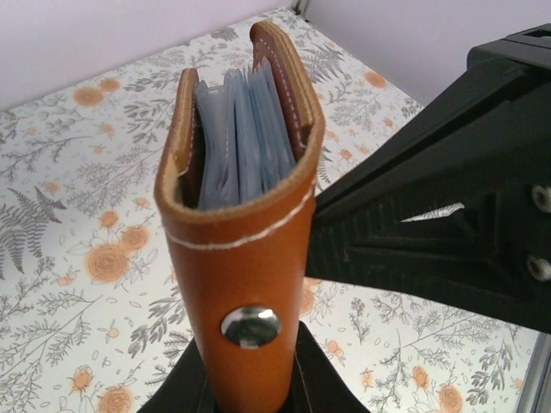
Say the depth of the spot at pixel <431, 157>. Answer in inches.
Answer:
3.8
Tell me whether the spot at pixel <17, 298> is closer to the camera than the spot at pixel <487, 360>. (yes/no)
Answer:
yes
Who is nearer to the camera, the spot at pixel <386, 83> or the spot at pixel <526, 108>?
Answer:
spot at pixel <526, 108>
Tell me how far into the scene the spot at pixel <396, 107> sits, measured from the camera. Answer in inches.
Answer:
28.3
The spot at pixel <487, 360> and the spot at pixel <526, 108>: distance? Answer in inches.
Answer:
18.9
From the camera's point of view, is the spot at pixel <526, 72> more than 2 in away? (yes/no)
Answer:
yes
